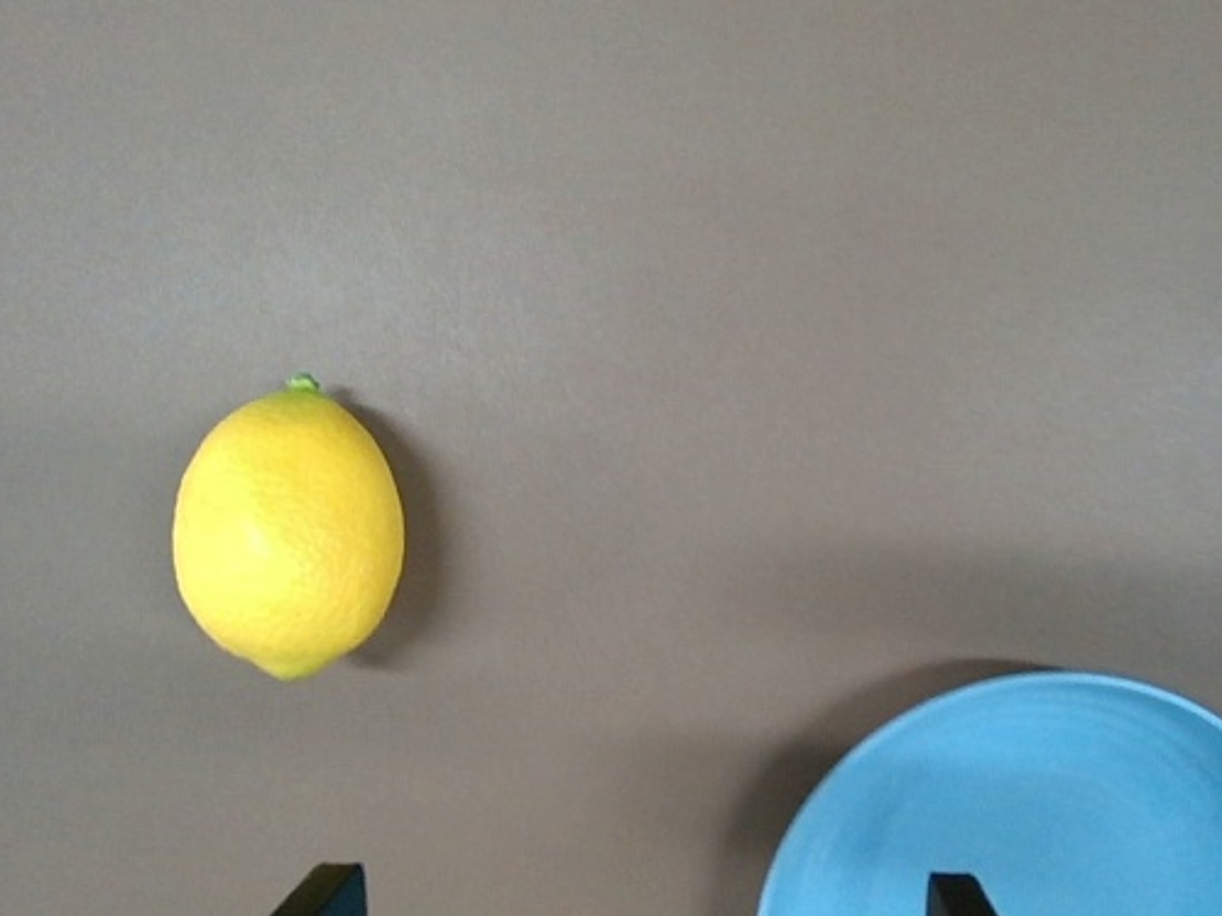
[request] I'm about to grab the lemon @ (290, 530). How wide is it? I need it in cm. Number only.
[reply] 6.2
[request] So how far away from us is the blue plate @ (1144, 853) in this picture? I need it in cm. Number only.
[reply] 33.2
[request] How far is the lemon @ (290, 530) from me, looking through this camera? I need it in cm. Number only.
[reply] 24.7
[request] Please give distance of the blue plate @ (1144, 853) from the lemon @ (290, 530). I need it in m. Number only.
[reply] 0.298
